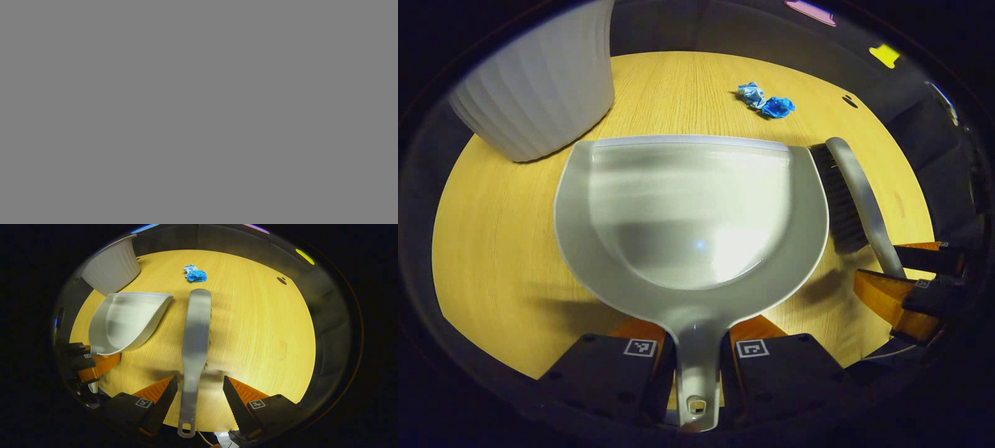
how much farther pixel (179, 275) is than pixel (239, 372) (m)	0.055
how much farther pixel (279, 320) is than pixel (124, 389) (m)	0.044
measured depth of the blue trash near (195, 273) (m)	0.182
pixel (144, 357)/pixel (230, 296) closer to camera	pixel (144, 357)
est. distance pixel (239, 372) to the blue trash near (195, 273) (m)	0.249
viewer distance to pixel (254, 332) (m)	0.176
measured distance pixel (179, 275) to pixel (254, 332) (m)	0.246
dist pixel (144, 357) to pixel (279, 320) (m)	0.317
